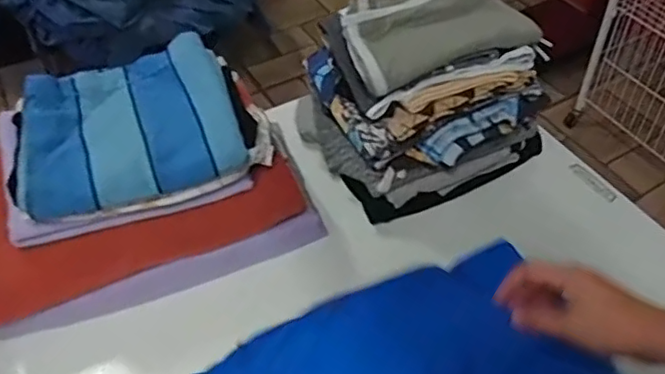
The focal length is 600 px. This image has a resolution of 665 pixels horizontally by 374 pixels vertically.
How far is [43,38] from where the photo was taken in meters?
1.737

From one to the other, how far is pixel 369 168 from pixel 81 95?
33.0 centimetres

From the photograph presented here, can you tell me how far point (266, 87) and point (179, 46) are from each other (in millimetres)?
1438

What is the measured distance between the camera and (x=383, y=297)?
1.987 ft

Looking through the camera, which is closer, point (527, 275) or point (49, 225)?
point (527, 275)

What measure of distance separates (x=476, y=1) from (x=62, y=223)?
0.514 meters

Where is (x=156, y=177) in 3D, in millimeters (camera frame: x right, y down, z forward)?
(-172, -11, 616)

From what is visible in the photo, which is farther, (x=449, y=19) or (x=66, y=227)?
(x=449, y=19)

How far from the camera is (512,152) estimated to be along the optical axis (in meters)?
0.781

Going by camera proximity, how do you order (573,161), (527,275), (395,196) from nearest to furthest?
(527,275)
(395,196)
(573,161)

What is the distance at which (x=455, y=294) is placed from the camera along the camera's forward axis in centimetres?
59.5

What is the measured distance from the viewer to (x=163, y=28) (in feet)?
5.678

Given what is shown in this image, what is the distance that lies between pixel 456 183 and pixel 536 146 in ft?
0.511

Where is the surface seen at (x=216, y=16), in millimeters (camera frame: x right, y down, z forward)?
(-338, -510, 1781)

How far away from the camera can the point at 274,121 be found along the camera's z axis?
3.011 feet

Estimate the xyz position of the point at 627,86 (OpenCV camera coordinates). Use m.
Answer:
(1.044, -0.354, 1.986)

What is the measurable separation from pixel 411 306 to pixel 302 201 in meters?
0.216

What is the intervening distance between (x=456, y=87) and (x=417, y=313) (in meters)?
0.253

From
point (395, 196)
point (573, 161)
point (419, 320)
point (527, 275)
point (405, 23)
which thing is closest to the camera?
point (527, 275)

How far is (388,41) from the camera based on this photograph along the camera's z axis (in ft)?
2.118

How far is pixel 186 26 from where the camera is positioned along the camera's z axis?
1743 mm

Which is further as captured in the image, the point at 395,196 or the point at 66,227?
the point at 395,196

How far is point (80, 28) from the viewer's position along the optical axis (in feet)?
5.527
